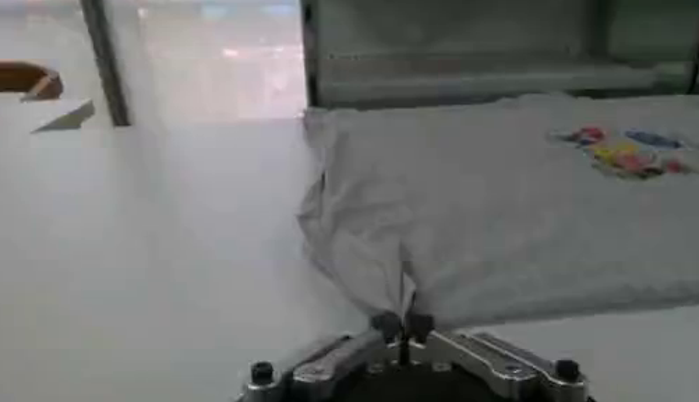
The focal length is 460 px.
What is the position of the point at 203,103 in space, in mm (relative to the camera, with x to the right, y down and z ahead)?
(-532, -354, 1717)

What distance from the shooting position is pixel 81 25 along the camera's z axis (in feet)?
5.329

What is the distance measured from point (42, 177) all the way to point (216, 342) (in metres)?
0.318

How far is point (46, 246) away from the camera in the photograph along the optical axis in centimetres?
31.9

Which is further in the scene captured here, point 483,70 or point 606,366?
point 483,70

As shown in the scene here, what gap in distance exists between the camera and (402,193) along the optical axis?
0.375 meters

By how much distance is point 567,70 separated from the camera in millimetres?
1237

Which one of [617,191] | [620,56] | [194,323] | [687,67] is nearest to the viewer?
[194,323]

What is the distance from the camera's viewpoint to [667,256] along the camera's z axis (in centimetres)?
27.5

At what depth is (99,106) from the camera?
5.666ft

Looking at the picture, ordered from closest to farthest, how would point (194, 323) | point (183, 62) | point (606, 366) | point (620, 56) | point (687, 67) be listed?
point (606, 366), point (194, 323), point (687, 67), point (620, 56), point (183, 62)

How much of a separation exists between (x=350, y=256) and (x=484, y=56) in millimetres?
1303

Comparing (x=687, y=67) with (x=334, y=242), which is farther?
(x=687, y=67)

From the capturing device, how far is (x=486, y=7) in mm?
1446

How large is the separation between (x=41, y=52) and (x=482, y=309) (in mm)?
1909

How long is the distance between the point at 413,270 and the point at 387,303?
0.044 m

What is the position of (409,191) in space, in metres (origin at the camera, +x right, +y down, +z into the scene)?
(0.050, -0.007, 0.378)

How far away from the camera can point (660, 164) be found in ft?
1.349

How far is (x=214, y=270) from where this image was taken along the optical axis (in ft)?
0.934

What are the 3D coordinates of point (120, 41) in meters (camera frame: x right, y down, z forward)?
(-0.788, -0.552, 1.635)

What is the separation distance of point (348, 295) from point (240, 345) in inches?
2.48

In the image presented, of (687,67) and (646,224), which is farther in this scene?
(687,67)

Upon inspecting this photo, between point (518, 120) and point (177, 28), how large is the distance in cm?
142.3
